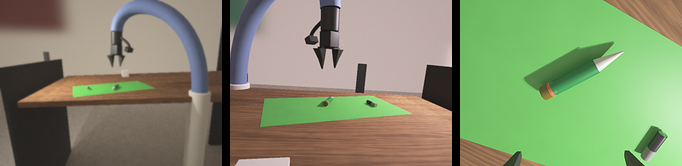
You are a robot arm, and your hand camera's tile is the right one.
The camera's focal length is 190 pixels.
[INFO] lateral correction for the marker @ [576, 76]: Right 0.5cm
[INFO] the marker @ [576, 76] distance from lens: 21.2cm
[INFO] the marker @ [576, 76] vertical displacement from end effector boresight, wrist camera: Up 0.3cm
